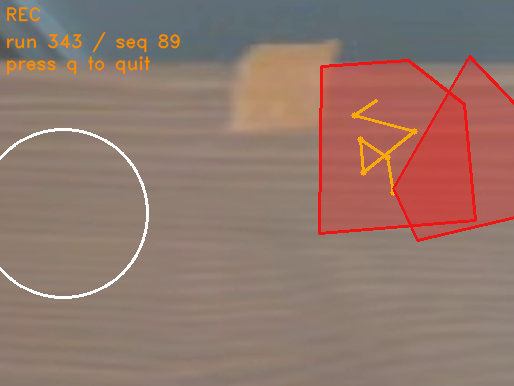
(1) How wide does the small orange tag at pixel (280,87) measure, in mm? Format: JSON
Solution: {"estimate_mm": 23}
